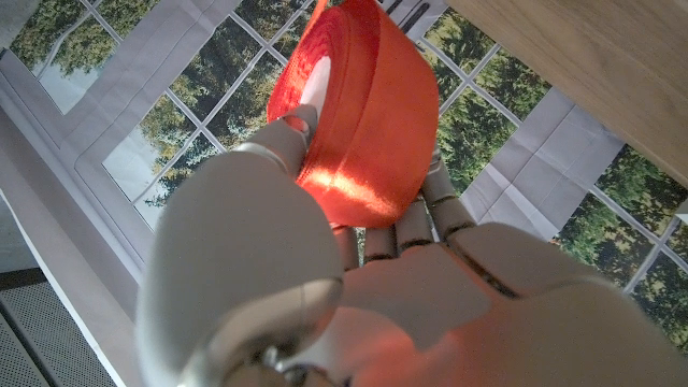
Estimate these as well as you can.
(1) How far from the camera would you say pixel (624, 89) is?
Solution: approx. 34.9 cm
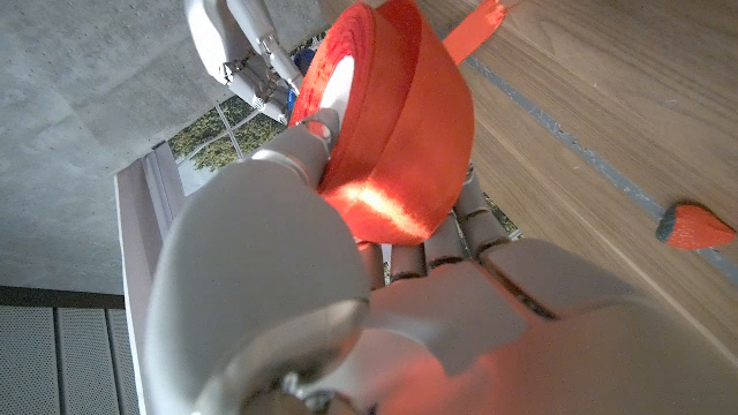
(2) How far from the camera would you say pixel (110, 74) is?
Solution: approx. 72.8 cm
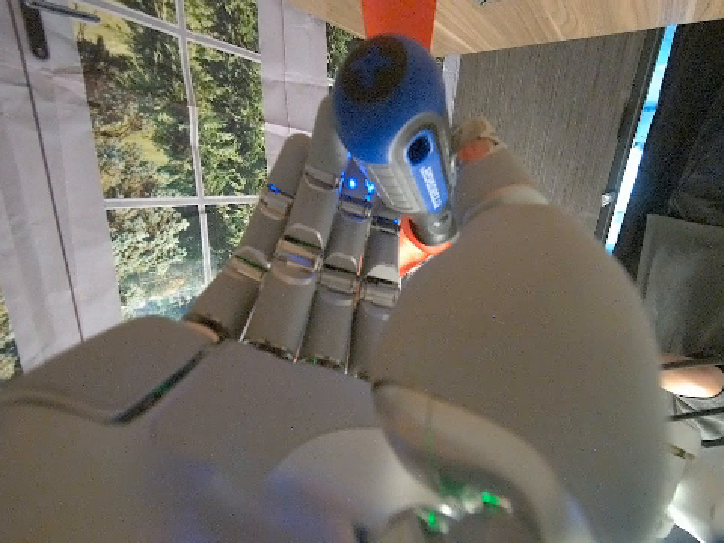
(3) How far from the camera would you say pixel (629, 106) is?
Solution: approx. 143.4 cm
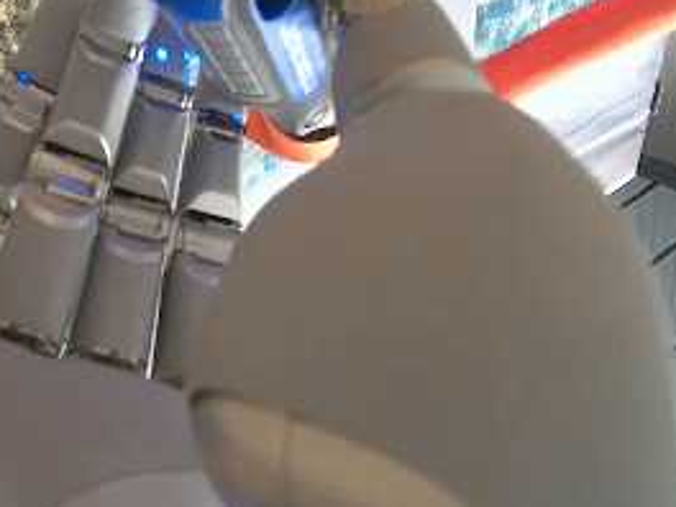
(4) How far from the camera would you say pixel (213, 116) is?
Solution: approx. 12.8 cm
